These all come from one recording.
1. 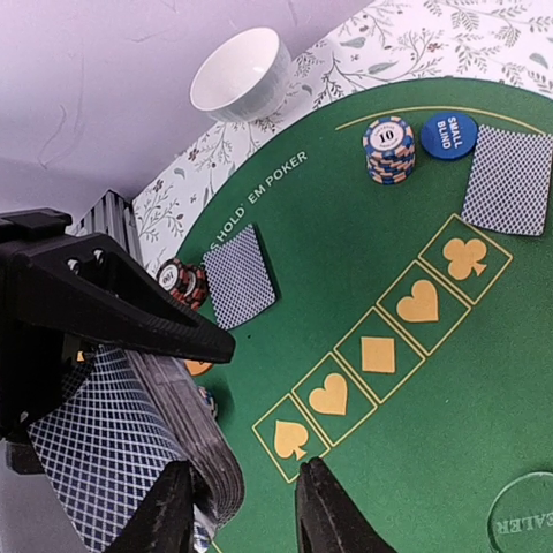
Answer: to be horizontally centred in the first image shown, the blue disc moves left.
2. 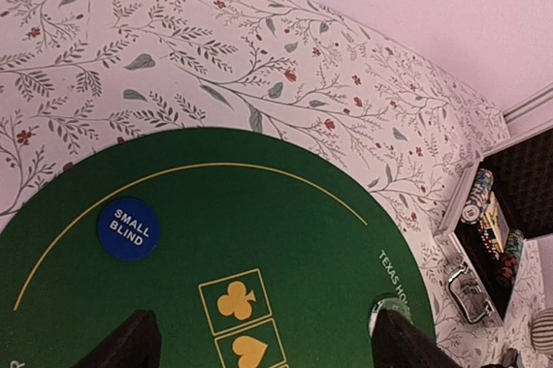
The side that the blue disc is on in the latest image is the left.
